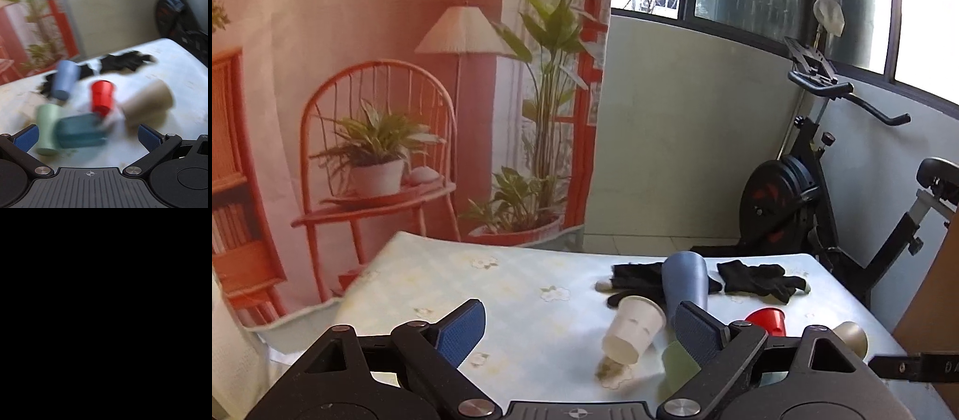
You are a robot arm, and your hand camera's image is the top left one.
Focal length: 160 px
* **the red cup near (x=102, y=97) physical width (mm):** 52
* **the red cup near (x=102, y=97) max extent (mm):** 88
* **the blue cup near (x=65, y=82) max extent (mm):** 121
